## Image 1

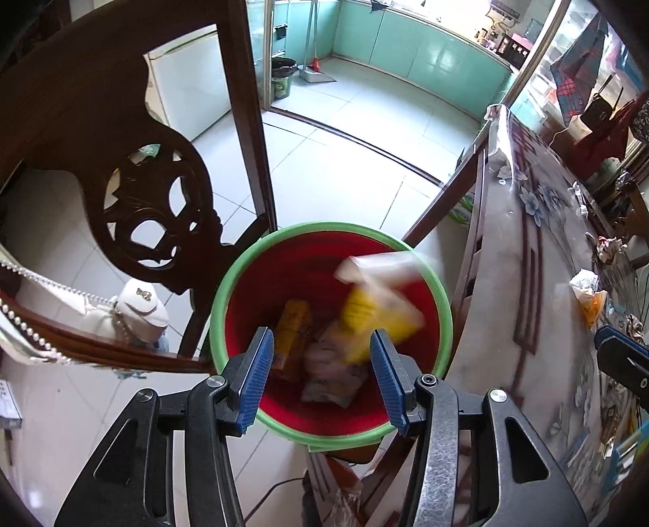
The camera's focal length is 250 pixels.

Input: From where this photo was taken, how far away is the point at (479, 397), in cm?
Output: 6.7 cm.
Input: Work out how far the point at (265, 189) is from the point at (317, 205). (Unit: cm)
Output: 72.0 cm.
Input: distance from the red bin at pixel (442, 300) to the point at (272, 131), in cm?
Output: 139.1 cm.
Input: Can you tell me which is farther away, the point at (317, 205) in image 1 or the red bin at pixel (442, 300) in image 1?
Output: The point at (317, 205) in image 1.
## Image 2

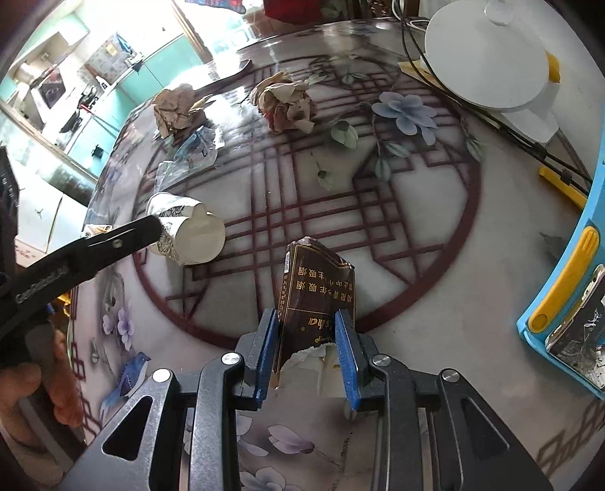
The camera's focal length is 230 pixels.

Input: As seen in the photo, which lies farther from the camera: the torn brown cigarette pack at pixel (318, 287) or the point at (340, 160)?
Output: The point at (340, 160).
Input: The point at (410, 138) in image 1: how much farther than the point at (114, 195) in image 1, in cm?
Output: 125.5 cm.
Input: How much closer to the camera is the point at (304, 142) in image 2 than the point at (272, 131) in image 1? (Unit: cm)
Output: 106.8 cm.
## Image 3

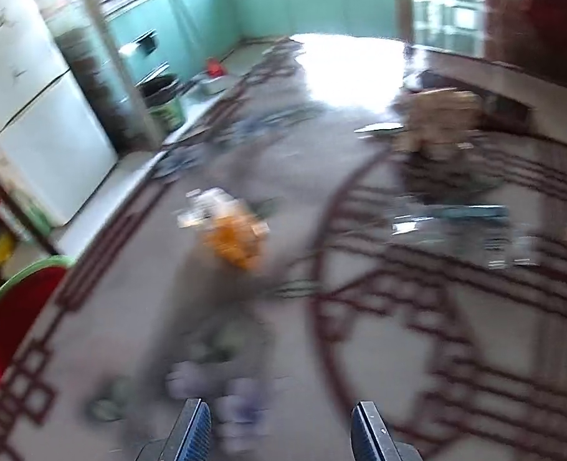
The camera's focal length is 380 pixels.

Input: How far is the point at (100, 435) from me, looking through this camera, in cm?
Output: 23.8 cm.
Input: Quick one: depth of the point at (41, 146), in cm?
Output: 147.4 cm.
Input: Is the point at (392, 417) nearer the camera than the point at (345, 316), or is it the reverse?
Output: The point at (392, 417).
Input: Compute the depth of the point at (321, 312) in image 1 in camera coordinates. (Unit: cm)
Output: 43.4 cm.
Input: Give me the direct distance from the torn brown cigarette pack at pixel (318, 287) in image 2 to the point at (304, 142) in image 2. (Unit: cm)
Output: 16.0 cm.
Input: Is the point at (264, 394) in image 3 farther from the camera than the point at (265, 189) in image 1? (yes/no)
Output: No.
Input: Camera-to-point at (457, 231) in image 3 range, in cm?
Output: 29.2 cm.
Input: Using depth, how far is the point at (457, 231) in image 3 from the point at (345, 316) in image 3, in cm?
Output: 11.8 cm.
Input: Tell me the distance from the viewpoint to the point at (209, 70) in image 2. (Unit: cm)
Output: 37.4 cm.
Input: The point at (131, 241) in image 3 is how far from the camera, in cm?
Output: 37.0 cm.
